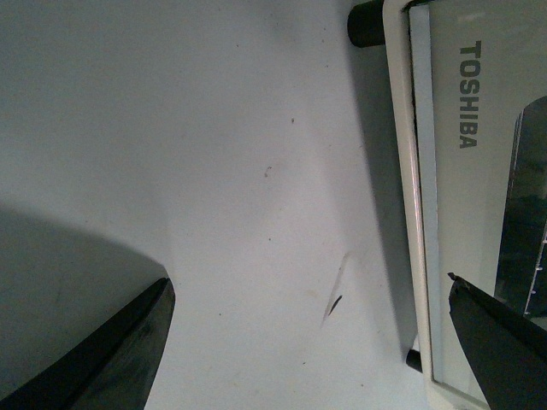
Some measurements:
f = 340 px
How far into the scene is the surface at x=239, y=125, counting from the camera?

10.8 centimetres

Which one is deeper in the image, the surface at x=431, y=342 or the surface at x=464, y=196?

The surface at x=431, y=342

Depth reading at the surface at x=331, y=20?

13.6 centimetres

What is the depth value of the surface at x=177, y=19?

8.6 centimetres

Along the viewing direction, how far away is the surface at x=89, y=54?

7.2 centimetres

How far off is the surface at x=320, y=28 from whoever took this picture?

13.1 centimetres

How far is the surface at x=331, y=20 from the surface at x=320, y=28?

0.9 centimetres

